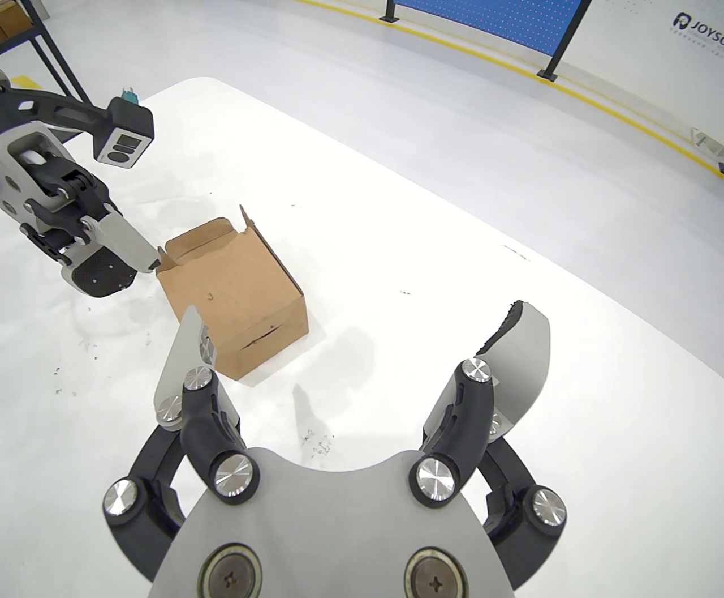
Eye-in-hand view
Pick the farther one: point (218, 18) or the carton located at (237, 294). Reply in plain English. Point (218, 18) is the more distant one.
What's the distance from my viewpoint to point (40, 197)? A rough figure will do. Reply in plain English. It's roughly 161 mm from the lens.
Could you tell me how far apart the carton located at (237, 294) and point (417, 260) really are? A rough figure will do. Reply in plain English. I get 197 mm.
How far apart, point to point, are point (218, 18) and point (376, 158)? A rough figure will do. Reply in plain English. ~2200 mm
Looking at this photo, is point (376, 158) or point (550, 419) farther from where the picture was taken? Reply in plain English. Point (376, 158) sits farther back.
